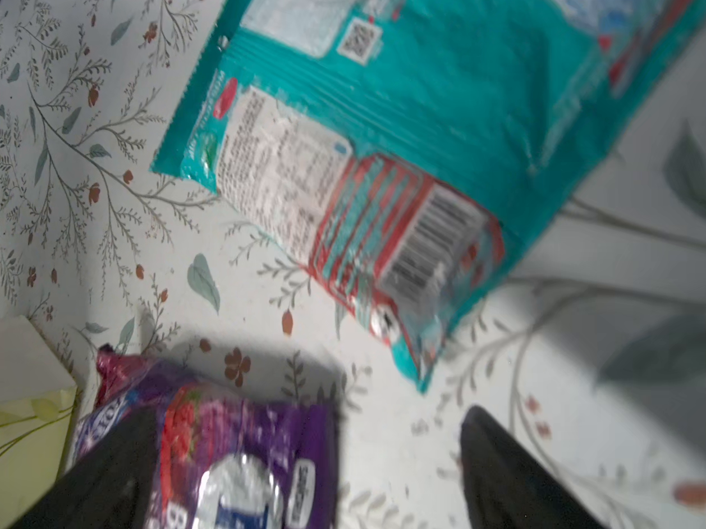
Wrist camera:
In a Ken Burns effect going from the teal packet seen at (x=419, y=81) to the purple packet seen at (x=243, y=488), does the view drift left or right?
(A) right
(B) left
B

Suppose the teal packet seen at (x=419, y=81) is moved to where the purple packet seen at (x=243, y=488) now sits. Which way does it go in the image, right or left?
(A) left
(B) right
A

